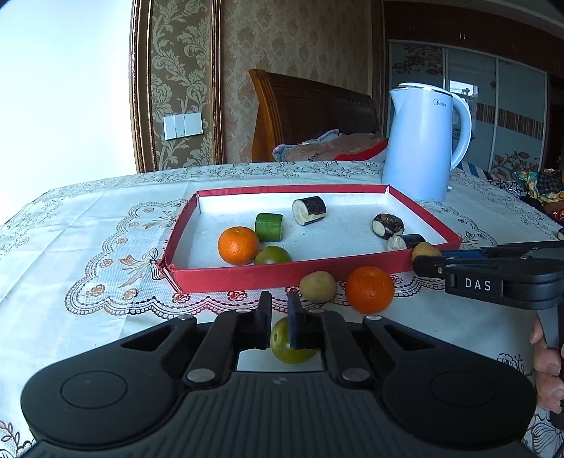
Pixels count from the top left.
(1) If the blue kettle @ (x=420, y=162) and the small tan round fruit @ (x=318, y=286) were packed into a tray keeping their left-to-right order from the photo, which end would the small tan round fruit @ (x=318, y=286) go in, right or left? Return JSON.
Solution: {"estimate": "left"}
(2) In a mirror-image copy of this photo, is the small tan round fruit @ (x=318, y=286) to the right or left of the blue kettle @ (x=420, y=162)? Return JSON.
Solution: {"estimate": "right"}
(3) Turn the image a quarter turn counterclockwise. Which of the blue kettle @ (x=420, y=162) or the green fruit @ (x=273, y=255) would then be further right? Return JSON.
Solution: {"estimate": "the green fruit"}
